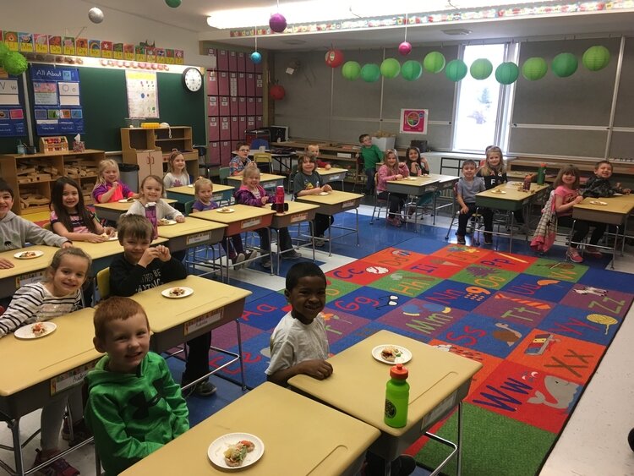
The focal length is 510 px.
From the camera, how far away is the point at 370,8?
8.10 m

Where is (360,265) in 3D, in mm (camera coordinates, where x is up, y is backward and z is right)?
(-324, -5957, 505)

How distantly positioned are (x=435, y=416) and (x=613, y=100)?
8.91 meters

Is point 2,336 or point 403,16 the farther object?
point 403,16

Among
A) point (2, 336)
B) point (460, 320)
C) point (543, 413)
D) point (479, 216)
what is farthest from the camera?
point (479, 216)

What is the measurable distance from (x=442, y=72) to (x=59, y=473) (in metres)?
10.0

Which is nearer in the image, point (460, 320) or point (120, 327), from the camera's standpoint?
point (120, 327)

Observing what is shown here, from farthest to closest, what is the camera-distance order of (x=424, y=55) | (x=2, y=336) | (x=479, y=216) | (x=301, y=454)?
(x=424, y=55) > (x=479, y=216) > (x=2, y=336) > (x=301, y=454)

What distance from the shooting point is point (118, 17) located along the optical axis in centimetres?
911

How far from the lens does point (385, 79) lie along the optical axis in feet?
37.3

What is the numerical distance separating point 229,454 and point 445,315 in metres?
3.39

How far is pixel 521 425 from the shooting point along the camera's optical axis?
2.98 metres

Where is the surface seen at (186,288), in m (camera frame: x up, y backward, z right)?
(-0.29, -2.96, -0.75)

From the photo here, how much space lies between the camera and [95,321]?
179 cm

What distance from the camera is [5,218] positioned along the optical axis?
3.78 metres

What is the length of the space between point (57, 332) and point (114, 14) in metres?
8.32

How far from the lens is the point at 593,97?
9.04 metres

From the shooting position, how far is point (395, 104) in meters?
11.4

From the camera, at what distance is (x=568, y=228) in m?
8.06

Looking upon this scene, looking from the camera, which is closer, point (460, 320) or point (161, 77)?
point (460, 320)

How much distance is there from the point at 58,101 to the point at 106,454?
27.1 feet

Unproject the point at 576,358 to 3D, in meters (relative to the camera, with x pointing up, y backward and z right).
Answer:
(-0.90, -3.83, 1.94)

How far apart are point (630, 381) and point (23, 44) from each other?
8703mm
